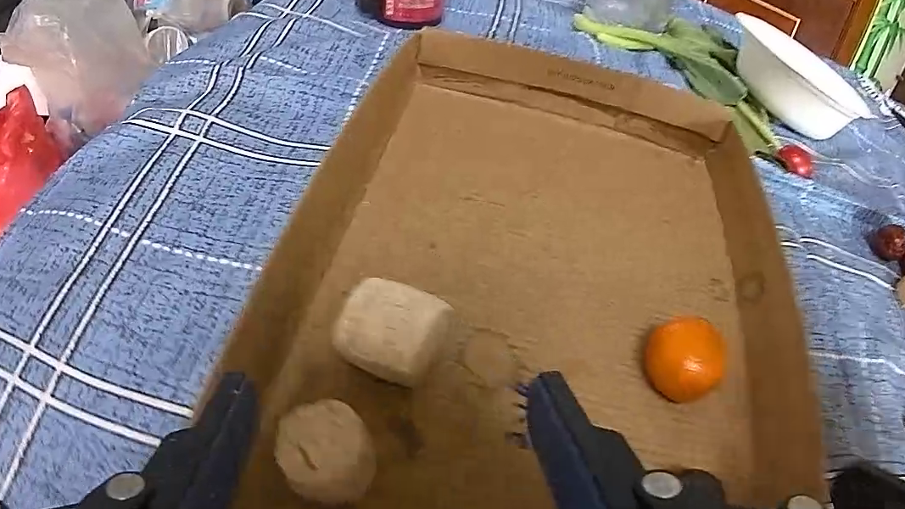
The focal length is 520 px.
Prompt: For someone facing the lens head-on, which arm, right or left, could reach the white bowl seen at [779, 71] without crossing their body?
(A) left
(B) right
Response: (A) left

Prompt: To carry the beige chunk seen at [393, 328] over to the tangerine seen at [685, 351], should the arm head toward the left side of the frame?
(A) yes
(B) no
Response: (B) no

Prompt: If the image is rotated 180 degrees, which side of the beige chunk seen at [393, 328] does the tangerine seen at [685, 351] end up on: left or right?
(A) right
(B) left
Response: (B) left

